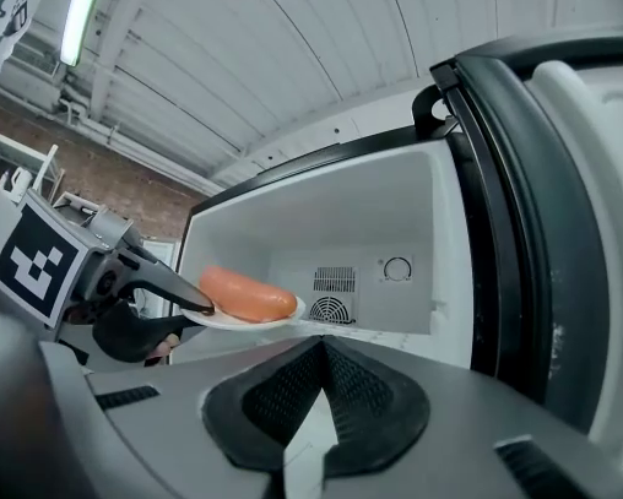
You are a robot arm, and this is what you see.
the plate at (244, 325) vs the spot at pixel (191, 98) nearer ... the plate at (244, 325)
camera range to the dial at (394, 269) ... 292 millimetres
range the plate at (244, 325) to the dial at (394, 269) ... 244 millimetres
